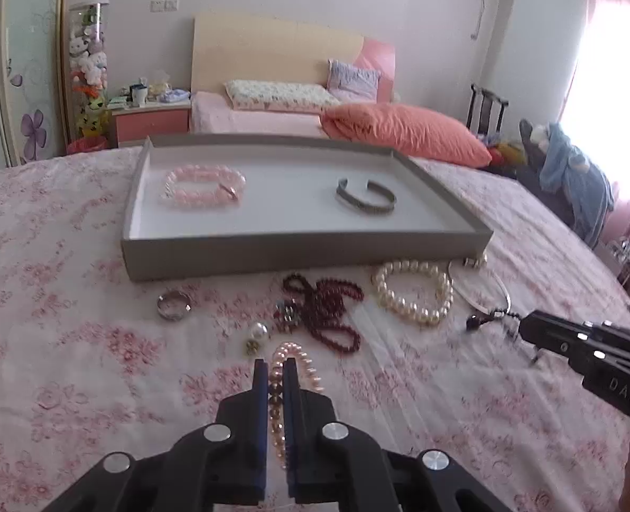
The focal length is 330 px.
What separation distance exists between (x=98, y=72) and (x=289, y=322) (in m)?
2.065

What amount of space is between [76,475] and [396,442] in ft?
0.523

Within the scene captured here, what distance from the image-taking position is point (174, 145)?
0.330m

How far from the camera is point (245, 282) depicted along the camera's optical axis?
8.45 inches

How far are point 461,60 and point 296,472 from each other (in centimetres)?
332.1

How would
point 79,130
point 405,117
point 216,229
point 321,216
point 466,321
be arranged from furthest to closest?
point 79,130 → point 405,117 → point 321,216 → point 216,229 → point 466,321

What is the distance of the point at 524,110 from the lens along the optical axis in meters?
2.217

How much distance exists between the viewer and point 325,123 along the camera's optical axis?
5.133 ft

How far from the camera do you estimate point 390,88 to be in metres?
2.263

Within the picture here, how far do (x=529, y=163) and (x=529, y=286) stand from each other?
2.070 meters

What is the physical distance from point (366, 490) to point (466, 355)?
0.596ft

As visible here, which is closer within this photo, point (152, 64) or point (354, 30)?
point (152, 64)

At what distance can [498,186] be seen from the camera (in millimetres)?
572

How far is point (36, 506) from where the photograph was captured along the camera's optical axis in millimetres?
68

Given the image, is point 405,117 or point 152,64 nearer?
point 405,117

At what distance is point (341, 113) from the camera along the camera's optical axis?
142.4cm

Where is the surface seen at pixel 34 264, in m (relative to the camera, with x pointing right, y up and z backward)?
(-0.213, 0.000, -0.180)

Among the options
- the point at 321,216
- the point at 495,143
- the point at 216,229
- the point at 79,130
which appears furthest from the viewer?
the point at 495,143

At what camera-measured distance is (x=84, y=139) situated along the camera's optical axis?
5.002ft

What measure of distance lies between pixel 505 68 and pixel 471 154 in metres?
1.972

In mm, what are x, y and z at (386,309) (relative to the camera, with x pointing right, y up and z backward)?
(51, -36, -223)

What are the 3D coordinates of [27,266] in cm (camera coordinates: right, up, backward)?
(-21.8, -0.1, -17.6)

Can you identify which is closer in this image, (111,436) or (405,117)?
(111,436)
